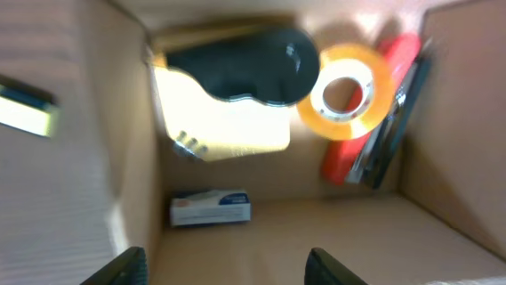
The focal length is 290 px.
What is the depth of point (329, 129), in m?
0.177
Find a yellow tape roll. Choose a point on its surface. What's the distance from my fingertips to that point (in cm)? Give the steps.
Where the fingertips would meet: at (220, 263), depth ~ 9.5 cm
Yellow tape roll: at (350, 61), depth ~ 16.8 cm
Ahead = object depth - fingertip depth = 16.8 - 9.5 = 7.3 cm
Right of the fingertips ~ 7.5 cm
Down from the fingertips ~ -9.2 cm
Straight-line distance = sqrt(ahead**2 + right**2 + down**2) = sqrt(7.3**2 + 7.5**2 + (-9.2)**2) = 13.9 cm
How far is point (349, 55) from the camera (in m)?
0.168
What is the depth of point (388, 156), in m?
0.198
